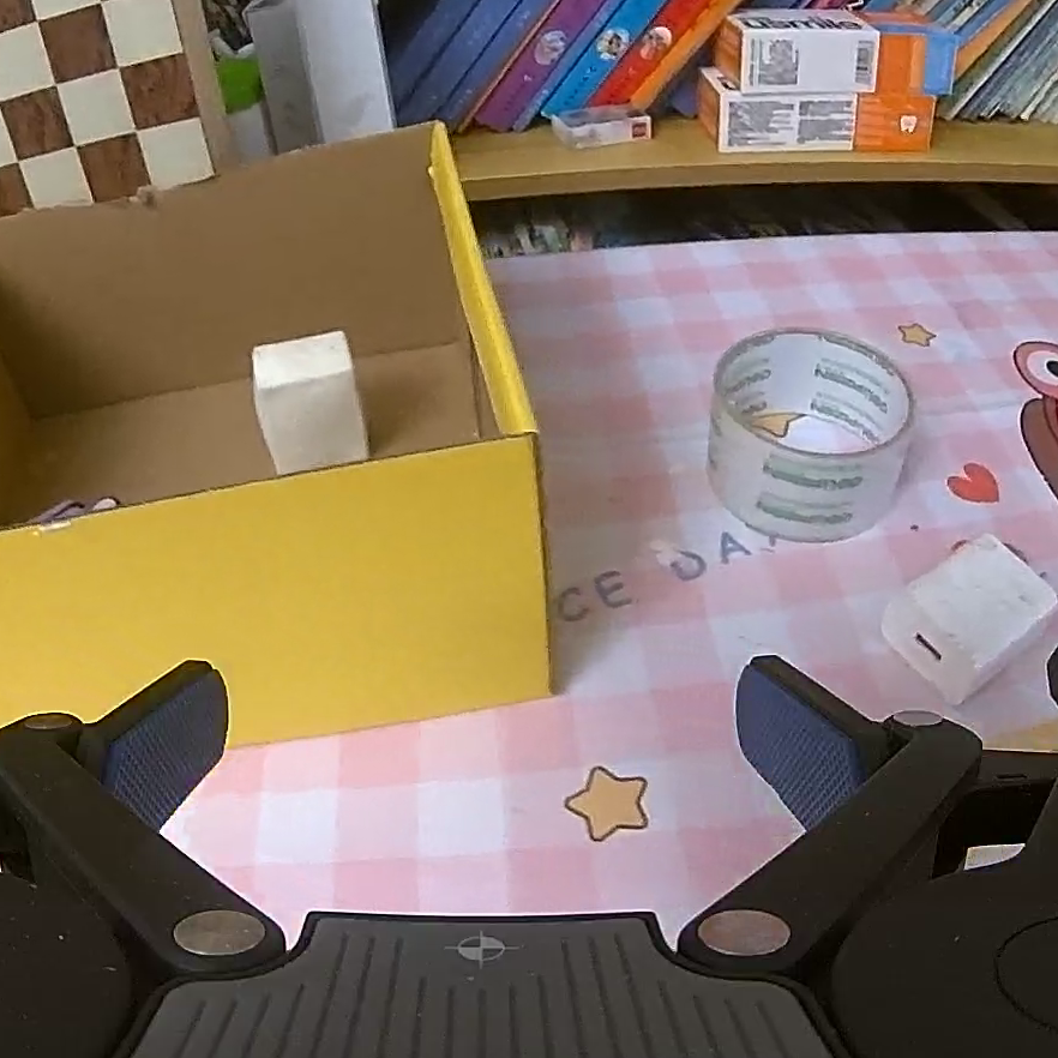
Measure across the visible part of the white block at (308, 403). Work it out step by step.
Actual size ≈ 4.2 cm
Opposite edges: (256, 413), (356, 394)
Apparent size = sqrt((356 - 256)^2 + (413 - 394)^2) = 102 px
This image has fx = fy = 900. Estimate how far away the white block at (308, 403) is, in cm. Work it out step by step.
Distance = focal length * actual size / apparent size = 900 * 4.2 / 102 = 37.1 cm
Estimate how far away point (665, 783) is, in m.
0.266
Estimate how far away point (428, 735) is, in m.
0.287
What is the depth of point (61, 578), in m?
0.220
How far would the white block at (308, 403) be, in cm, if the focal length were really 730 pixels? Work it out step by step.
Distance = focal length * actual size / apparent size = 730 * 4.2 / 102 = 30.1 cm
